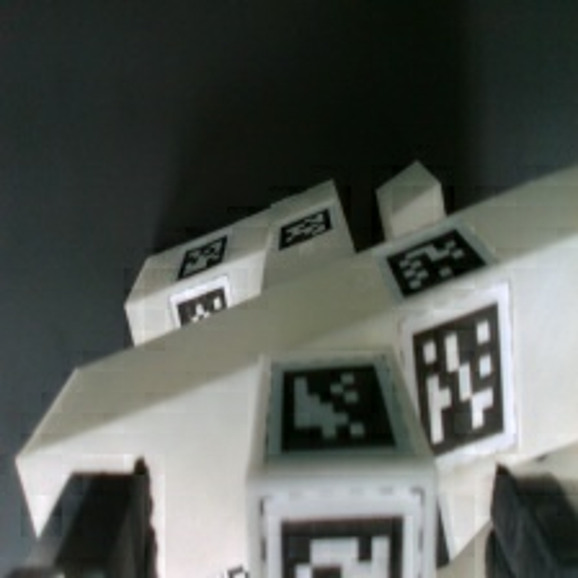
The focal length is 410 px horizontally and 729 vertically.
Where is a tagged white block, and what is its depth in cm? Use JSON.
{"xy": [344, 473], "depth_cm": 7.1}
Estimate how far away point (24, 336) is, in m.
0.203
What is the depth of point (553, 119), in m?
0.187
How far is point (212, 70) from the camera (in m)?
0.181
